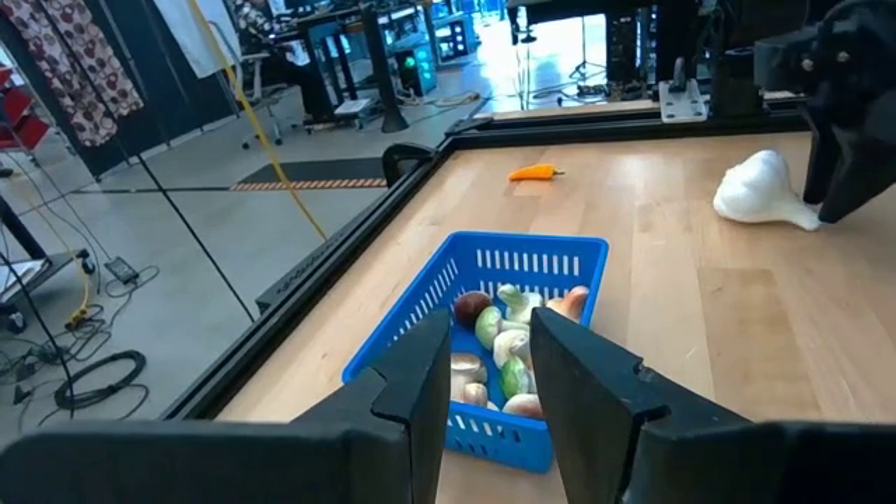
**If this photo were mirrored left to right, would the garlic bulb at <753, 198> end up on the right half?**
No

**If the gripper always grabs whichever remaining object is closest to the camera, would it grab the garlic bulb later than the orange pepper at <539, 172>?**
No

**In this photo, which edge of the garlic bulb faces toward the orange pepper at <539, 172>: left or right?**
Left

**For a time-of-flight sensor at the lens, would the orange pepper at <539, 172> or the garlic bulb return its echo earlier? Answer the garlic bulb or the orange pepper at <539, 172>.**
The garlic bulb

